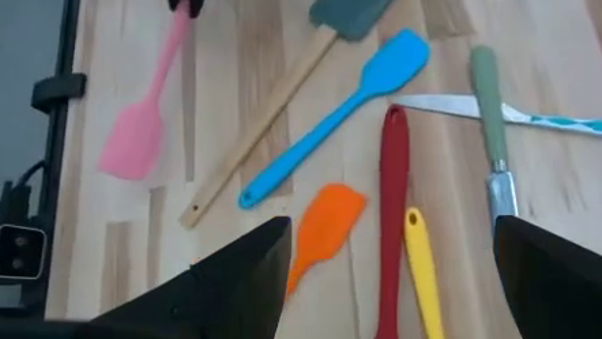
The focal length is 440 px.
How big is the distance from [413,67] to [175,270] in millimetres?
262

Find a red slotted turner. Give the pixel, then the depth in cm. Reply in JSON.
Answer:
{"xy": [383, 252], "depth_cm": 32.0}

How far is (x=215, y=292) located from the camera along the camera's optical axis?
0.069 m

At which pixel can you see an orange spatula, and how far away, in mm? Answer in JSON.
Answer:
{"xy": [319, 230], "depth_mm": 350}

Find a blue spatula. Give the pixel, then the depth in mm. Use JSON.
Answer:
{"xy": [333, 115], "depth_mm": 370}

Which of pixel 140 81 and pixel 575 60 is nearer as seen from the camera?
pixel 575 60

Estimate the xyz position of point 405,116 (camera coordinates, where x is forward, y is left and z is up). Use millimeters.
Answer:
(347, -84, 43)

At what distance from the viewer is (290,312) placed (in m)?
0.343

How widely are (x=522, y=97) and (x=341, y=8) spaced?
0.585 ft

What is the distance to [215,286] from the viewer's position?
2.77 inches

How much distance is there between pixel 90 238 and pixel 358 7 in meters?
0.319

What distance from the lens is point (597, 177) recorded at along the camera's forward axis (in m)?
0.296

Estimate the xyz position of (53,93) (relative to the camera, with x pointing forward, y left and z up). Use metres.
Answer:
(0.473, 0.248, 0.078)

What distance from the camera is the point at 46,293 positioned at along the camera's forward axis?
41.5cm

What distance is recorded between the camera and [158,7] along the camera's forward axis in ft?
1.562

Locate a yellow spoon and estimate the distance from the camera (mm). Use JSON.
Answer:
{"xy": [433, 298], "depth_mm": 305}

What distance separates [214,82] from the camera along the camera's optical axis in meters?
0.426

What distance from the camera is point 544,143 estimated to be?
0.315 metres

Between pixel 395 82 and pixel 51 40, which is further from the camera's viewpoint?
pixel 51 40

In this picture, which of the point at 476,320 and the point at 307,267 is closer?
the point at 476,320

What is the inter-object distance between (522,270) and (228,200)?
0.318 meters
